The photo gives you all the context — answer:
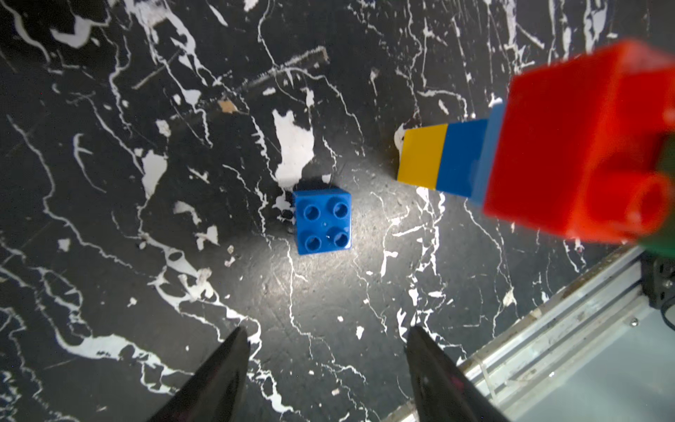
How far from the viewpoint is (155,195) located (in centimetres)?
12.5

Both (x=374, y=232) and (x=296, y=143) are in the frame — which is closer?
(x=296, y=143)

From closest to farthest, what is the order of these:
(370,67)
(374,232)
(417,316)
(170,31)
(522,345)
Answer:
(170,31)
(370,67)
(374,232)
(417,316)
(522,345)

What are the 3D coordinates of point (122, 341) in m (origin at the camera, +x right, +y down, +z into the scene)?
(-0.119, 0.073, 0.135)

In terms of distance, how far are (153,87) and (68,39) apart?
3.5 centimetres

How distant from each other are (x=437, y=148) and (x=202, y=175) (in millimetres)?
126

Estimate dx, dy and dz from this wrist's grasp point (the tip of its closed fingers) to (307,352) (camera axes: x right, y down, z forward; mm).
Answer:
(-16, 46, 71)

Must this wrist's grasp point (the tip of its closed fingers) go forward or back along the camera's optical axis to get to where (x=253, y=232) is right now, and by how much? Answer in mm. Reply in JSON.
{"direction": "forward", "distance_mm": 46}

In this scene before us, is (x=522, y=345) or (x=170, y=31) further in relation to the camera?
(x=522, y=345)

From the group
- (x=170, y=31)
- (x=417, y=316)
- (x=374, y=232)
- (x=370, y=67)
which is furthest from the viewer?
(x=417, y=316)

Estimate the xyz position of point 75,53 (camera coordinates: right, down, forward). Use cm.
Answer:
(-11.5, -6.5, 10.6)

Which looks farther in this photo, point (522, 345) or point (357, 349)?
point (522, 345)

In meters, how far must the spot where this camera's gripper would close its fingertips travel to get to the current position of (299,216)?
0.058

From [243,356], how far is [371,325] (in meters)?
0.111

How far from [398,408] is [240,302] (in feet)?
0.536

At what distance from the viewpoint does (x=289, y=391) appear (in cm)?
16.9

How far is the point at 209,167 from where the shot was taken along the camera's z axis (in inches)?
5.05

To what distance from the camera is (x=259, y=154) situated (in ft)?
0.438

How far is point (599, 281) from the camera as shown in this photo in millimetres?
236

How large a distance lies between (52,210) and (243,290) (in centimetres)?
10.0

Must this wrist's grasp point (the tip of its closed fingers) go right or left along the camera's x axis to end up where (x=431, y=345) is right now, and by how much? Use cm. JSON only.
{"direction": "right", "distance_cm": 3.5}

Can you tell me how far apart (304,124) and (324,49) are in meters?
0.040

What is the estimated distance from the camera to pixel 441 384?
7.1cm

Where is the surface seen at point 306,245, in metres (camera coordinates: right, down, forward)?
(-0.013, 0.019, 0.126)

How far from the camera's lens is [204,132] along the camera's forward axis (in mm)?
125

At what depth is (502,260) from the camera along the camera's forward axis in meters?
0.197

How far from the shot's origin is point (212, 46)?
11.8cm
